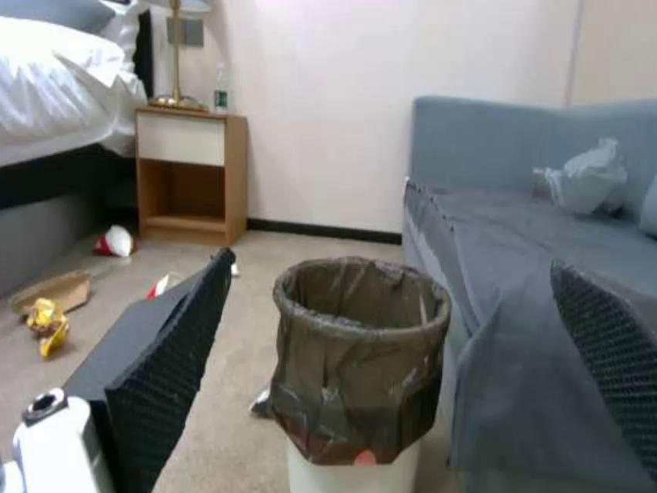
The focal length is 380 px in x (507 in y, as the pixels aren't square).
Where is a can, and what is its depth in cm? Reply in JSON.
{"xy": [357, 384], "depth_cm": 43.5}
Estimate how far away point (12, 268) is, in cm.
106.2
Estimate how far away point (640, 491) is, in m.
0.492
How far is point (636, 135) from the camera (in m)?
1.095
